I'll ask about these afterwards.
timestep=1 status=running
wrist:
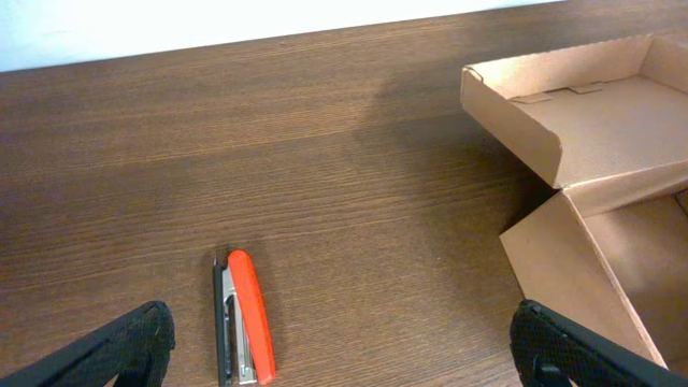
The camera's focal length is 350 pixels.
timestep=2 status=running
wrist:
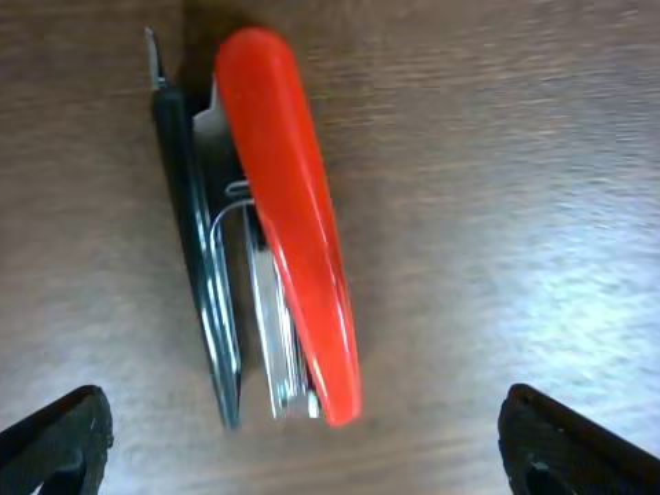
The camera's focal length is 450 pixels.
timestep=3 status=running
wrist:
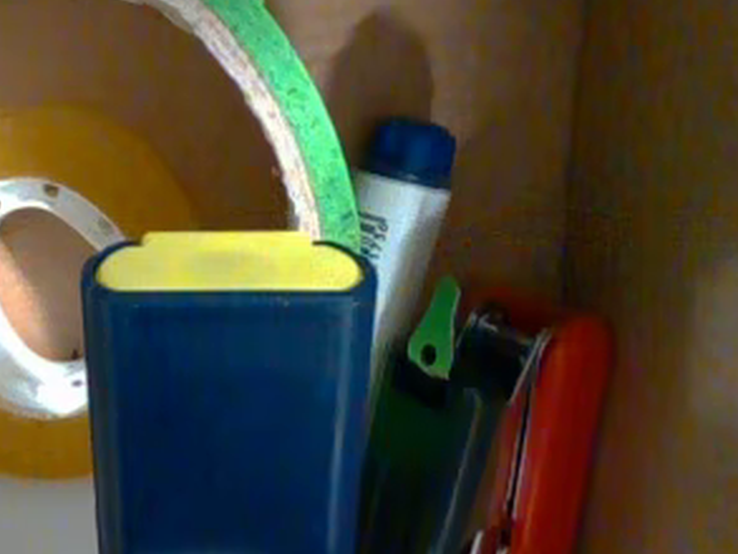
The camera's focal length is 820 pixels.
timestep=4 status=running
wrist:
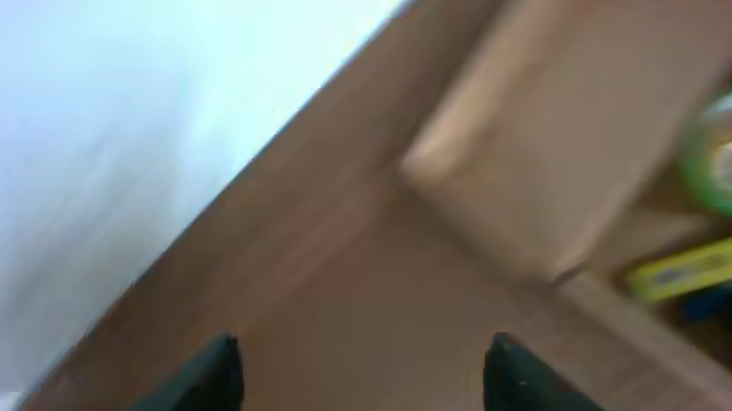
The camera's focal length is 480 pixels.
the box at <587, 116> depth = 319mm
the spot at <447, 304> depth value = 425mm
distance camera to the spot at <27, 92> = 339mm
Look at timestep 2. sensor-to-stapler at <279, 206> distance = 93mm
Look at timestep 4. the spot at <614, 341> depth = 361mm
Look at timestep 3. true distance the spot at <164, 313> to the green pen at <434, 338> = 65mm
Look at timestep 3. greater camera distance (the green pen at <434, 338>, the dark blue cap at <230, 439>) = the green pen
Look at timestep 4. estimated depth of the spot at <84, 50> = 336mm
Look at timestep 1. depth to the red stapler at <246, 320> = 271mm
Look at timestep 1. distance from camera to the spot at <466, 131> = 371mm
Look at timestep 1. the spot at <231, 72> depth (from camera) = 398mm
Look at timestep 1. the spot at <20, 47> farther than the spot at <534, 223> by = 107mm
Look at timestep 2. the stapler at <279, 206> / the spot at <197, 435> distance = 98mm
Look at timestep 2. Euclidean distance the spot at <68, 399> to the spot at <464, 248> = 106mm
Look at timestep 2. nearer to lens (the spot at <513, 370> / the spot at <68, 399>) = the spot at <68, 399>
